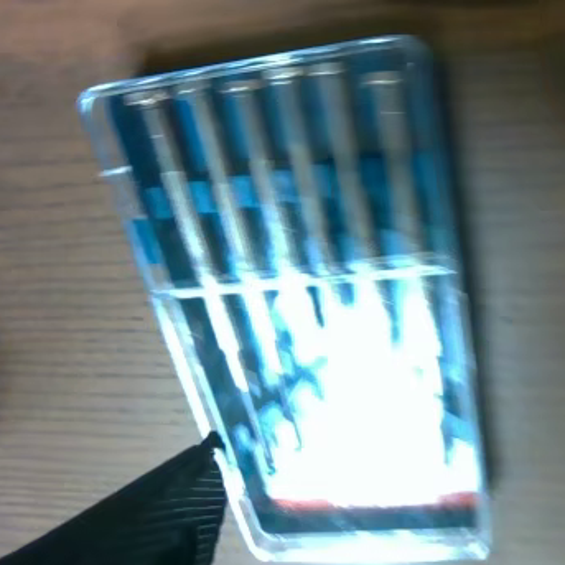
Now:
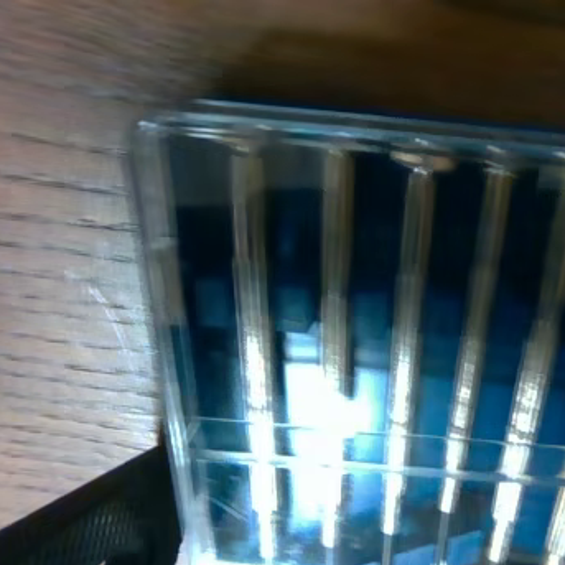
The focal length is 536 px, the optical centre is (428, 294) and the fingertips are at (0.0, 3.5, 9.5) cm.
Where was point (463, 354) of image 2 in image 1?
[303, 206]
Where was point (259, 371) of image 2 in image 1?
[194, 237]
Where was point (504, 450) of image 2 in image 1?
[352, 262]
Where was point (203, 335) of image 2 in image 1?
[161, 224]
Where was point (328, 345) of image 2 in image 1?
[226, 215]
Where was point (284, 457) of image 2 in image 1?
[224, 286]
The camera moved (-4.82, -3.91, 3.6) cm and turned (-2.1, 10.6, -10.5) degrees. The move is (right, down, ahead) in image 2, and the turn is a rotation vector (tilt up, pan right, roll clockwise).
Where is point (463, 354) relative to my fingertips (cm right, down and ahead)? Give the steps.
Same point in image 1: (303, 206)
Lens distortion: small
Without the rotation = (303, 206) rotated by (2.1, -10.6, 10.5) degrees = (213, 147)
Shift in x = 213 - 463 = -250 px
Pixels from centre = 213 - 428 = -215 px
Depth = (focal length * move right - pixels from centre * move ahead) / shift = (536 * (-4.82) - (-215) * 3.6) / (-250) = (-2583.52 - (-774)) / (-250) = -1809.52 / (-250) = 7.2 cm
Right of the camera = (x - centre x) * depth / focal length = (463 - 428) * 7.2 / 536 = 0.5 cm
Down from the camera = (y - centre y) * depth / focal length = (354 - 294) * 7.2 / 536 = 0.8 cm
Offset = (right, down, depth) - fingertips = (0.5, 0.8, 7.2) - (0.0, 3.5, 9.5) = (0.5, -2.7, -2.3) cm
Between the fingers? no
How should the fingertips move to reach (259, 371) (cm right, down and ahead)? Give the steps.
Same point in image 1: (194, 237)
Lens distortion: small
Without the rotation = (194, 237) rotated by (2.1, -10.6, 10.5) degrees = (81, 154)
Shift in y = 154 - 371 = -217 px
Pixels from centre = 154 - 294 = -140 px
Depth = (focal length * move down - pixels from centre * move ahead) / shift = (536 * (-3.91) - (-140) * 3.6) / (-217) = (-2095.76 - (-504)) / (-217) = -1591.76 / (-217) = 7.3 cm
Right of the camera = (x - centre x) * depth / focal length = (259 - 428) * 7.3 / 536 = -2.3 cm
Down from the camera = (y - centre y) * depth / focal length = (371 - 294) * 7.3 / 536 = 1.0 cm
Offset = (right, down, depth) - fingertips = (-2.3, 1.0, 7.3) - (0.0, 3.5, 9.5) = (-2.3, -2.5, -2.2) cm
Between the fingers? no
